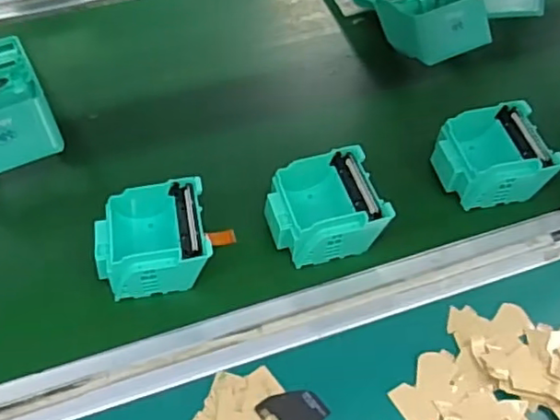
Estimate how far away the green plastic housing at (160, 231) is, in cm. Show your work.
Endpoints: (95, 264), (212, 245)
True span ≈ 8.6 cm
Span in pixels = √((212 - 95)² + (264 - 245)²) = 119 px
Focal length ≈ 600 px
Depth = focal length × true span / span in pixels = 600 × 8.6 / 119 = 43.4 cm
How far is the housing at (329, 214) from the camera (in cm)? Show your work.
Endpoints: (273, 242), (390, 203)
True span ≈ 9.3 cm
Span in pixels = √((390 - 273)² + (242 - 203)²) = 123 px
Depth = focal length × true span / span in pixels = 600 × 9.3 / 123 = 45.4 cm
